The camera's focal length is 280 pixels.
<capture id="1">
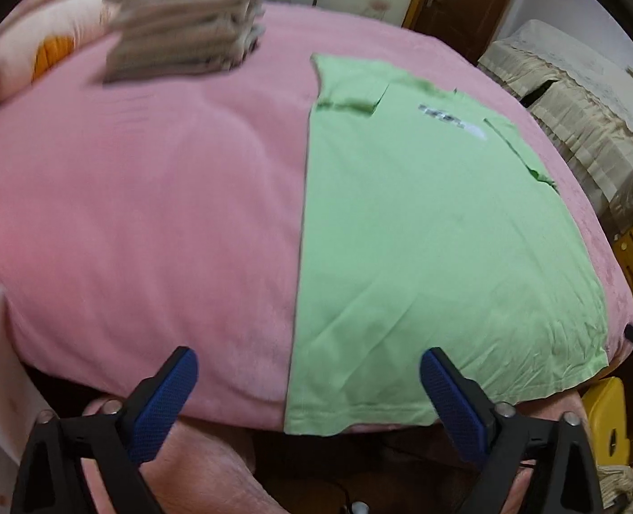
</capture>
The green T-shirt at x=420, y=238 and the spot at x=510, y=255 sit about 13.8 cm from each other.
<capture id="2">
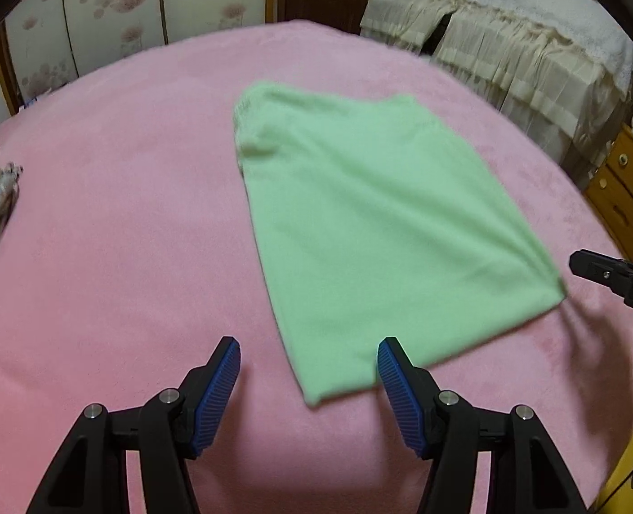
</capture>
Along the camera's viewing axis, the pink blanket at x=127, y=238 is 17.4 cm out.
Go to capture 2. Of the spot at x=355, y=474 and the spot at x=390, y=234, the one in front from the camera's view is the spot at x=355, y=474.
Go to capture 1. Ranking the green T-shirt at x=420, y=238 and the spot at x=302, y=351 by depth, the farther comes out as the green T-shirt at x=420, y=238.
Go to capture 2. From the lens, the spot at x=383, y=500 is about 9.7 cm away.
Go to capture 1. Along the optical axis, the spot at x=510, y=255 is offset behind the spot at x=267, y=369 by 10.1 cm.
